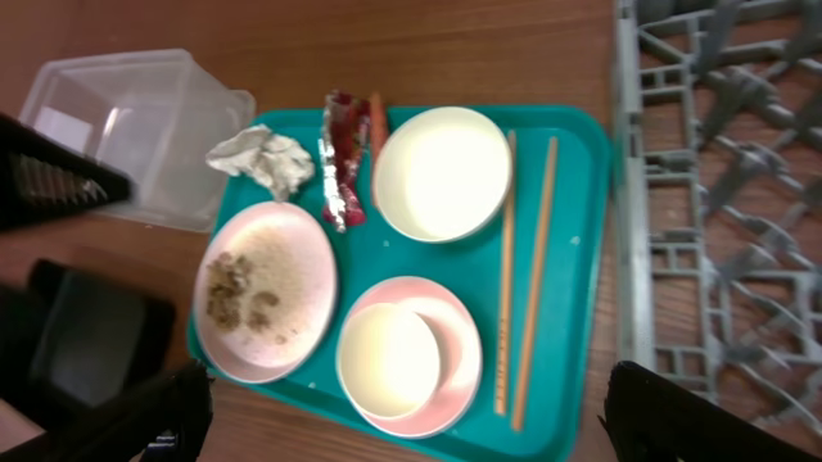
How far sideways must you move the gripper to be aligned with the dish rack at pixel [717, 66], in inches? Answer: right 9.4
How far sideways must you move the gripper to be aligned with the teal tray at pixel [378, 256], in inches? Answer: left 1.2
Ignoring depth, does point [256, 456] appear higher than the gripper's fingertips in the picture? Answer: no
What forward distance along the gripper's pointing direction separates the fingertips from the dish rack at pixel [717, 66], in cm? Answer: 27.3
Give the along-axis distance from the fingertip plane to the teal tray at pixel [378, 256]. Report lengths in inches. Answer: 11.3
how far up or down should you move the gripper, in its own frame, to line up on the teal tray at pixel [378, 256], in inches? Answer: down 4.8
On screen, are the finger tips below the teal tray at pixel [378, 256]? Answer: yes
